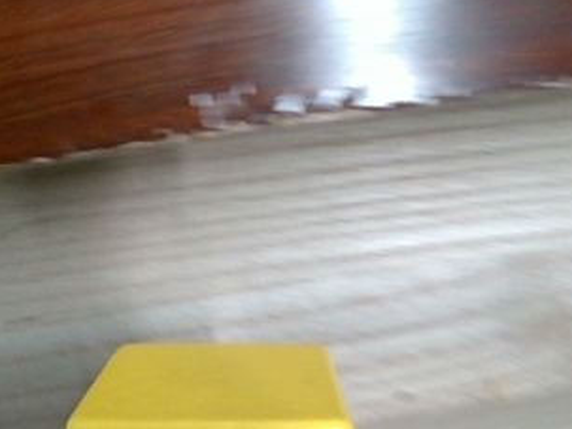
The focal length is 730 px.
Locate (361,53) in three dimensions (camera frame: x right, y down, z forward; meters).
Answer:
(0.018, -0.037, 0.172)

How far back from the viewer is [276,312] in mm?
261

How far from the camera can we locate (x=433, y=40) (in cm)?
17.3

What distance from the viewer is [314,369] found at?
15.8 cm

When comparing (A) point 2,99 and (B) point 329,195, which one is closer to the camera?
(A) point 2,99

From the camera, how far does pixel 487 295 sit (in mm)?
270

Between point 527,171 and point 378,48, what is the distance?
12.0 centimetres

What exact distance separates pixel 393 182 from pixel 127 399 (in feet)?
0.500

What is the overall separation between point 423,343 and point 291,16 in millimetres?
144

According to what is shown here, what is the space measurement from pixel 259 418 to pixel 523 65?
0.106 metres

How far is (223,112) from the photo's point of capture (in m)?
0.169

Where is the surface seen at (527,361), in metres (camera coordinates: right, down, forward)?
(0.091, 0.055, 0.274)

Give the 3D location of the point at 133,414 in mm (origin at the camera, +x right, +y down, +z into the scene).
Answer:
(-27, 35, 127)

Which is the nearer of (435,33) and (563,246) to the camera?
(435,33)

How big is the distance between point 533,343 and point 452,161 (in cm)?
7.5

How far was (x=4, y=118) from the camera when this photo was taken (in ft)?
0.536

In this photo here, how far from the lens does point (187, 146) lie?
25.4 cm

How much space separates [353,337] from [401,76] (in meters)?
0.120

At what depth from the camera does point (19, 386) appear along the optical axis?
252 mm

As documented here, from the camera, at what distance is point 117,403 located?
0.435ft

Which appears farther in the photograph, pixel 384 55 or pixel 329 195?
pixel 329 195
